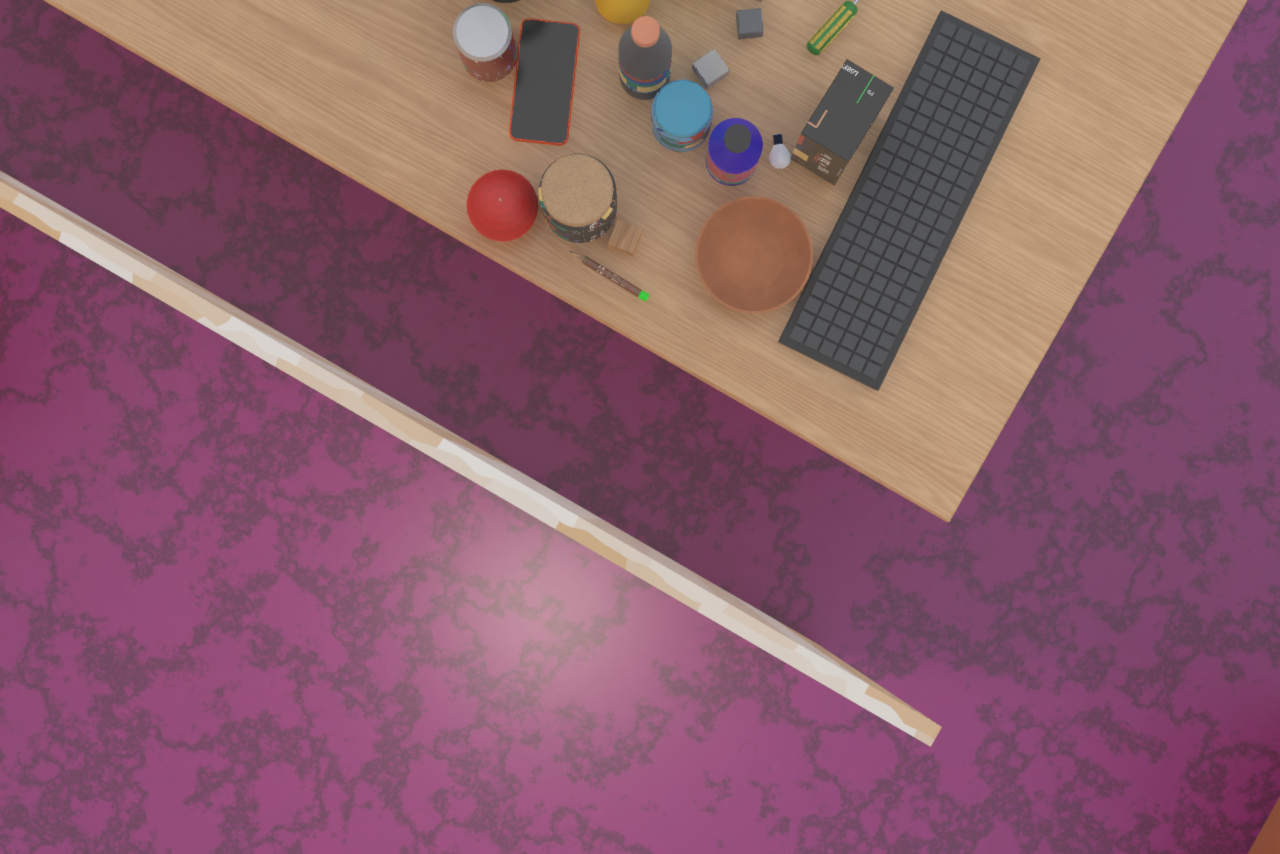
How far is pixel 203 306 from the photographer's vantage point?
193.2 centimetres

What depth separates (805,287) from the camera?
251.1 centimetres

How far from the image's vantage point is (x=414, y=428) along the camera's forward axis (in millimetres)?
1927

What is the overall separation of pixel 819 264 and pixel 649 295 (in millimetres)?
201

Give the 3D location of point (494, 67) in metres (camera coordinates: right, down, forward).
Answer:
(-0.166, -0.409, 2.457)

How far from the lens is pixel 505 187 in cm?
245.4

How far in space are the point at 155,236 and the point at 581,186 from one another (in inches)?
42.22

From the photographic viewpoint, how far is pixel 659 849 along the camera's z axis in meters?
3.201

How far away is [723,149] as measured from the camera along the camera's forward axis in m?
2.404

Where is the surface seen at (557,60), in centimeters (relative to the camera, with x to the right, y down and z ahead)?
(-9.7, -42.9, 252.7)

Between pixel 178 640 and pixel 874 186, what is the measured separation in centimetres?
133.1

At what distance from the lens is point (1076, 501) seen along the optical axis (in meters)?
3.226

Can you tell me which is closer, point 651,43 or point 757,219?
point 651,43

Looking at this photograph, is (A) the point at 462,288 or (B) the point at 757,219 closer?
(B) the point at 757,219

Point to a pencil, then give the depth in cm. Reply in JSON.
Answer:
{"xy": [612, 276], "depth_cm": 251.5}

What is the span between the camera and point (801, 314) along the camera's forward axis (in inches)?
98.65

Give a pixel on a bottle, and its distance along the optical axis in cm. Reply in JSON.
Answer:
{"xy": [733, 151], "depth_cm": 238.7}

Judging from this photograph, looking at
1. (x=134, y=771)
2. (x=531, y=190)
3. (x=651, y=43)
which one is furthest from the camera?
(x=134, y=771)

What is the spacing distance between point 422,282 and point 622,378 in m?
0.333
